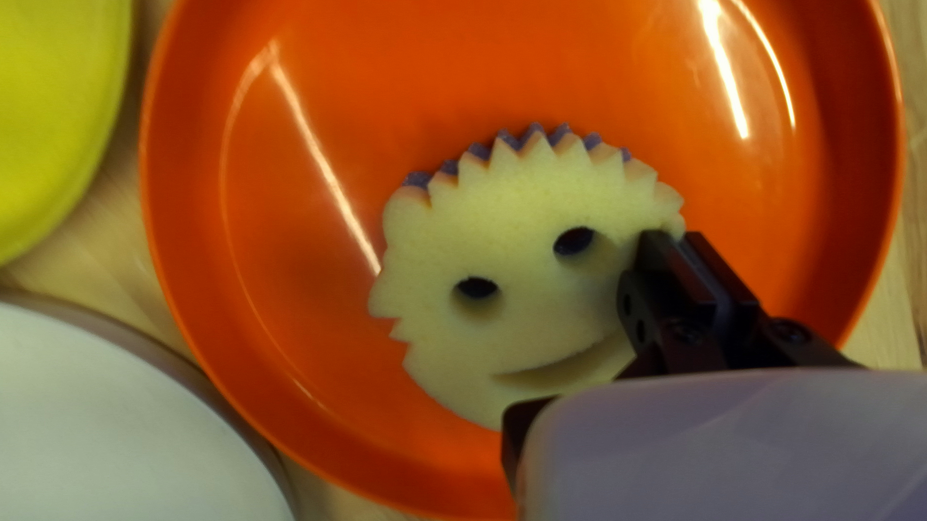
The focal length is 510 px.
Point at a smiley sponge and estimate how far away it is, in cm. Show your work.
Position in the image: (507, 274)
Edges: (455, 413), (571, 130)
Size in pixels = √((571 − 455)² + (413 − 130)²) = 306 px
True size ≈ 10.4 cm
Distance from the camera = focal length × true size / size in pixels = 510 × 10.4 / 306 = 17.3 cm
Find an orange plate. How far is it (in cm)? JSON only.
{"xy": [289, 144], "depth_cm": 18.4}
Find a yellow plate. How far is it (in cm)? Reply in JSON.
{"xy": [50, 109], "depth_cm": 17.8}
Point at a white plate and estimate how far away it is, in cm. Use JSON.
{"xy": [94, 433], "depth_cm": 23.9}
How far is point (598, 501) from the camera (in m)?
0.07
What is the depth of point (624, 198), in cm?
14.6
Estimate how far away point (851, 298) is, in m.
0.19
